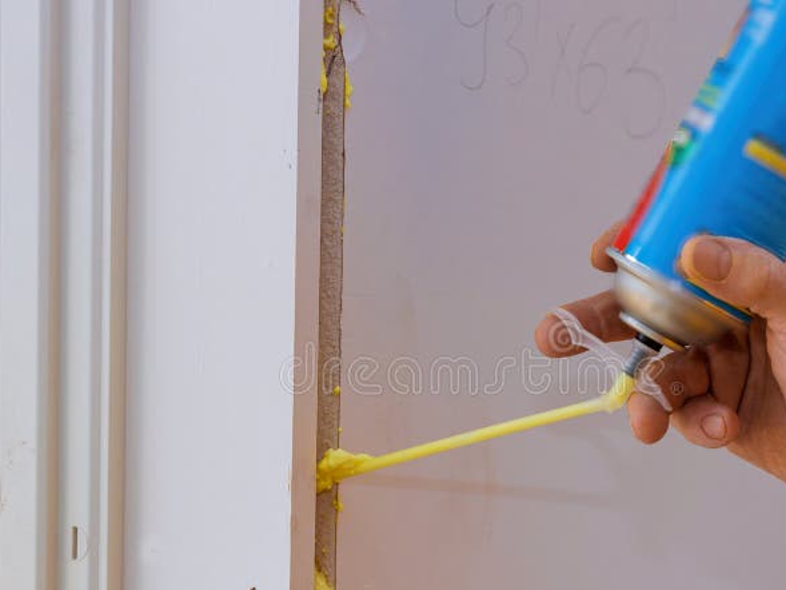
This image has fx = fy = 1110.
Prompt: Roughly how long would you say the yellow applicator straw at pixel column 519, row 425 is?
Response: 14.0 cm

